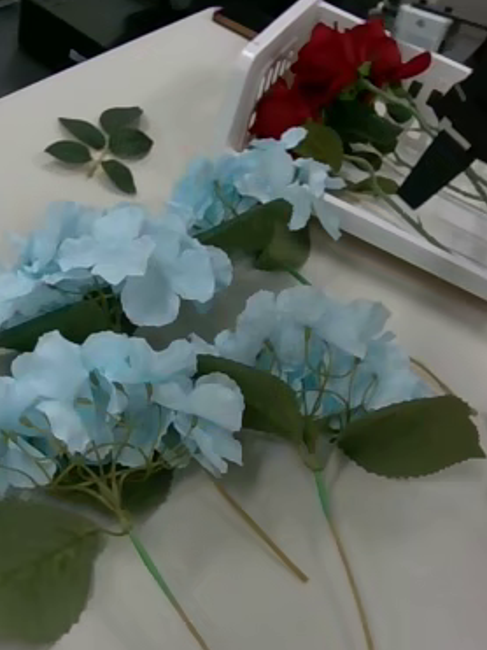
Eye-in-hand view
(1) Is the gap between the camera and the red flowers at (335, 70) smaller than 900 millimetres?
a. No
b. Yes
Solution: b
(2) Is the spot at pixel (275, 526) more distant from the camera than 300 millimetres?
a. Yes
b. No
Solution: a
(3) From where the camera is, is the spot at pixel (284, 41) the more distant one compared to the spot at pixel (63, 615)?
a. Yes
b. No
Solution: a
